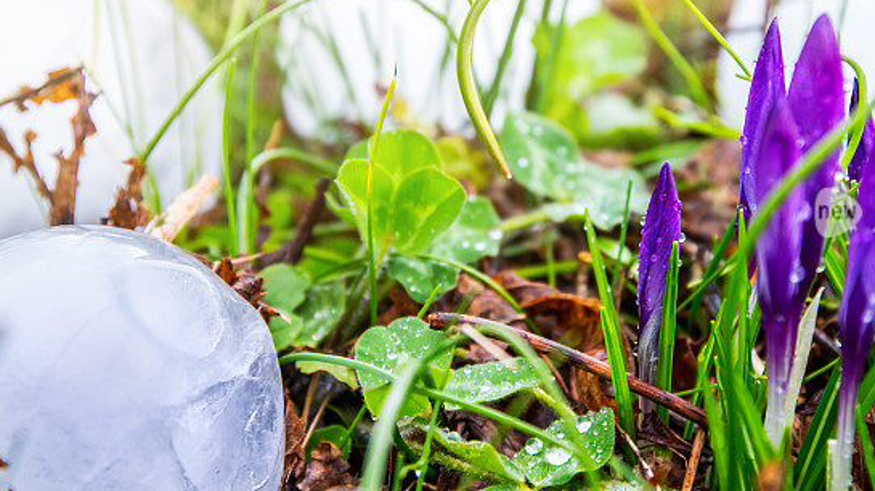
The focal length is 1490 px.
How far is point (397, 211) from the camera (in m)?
0.234
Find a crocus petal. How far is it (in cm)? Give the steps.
Location: (781, 244)
Endpoints: (781, 100), (784, 392)
Span in pixels = √((784 − 781)² + (392 − 100)²) = 292 px
Real span ≈ 3.5 cm
Depth = focal length × real span / span in pixels = 1490 × 3.5 / 292 = 17.9 cm
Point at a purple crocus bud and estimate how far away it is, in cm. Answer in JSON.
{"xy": [869, 262], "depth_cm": 17.4}
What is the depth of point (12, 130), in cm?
25.7
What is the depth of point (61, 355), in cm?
18.2
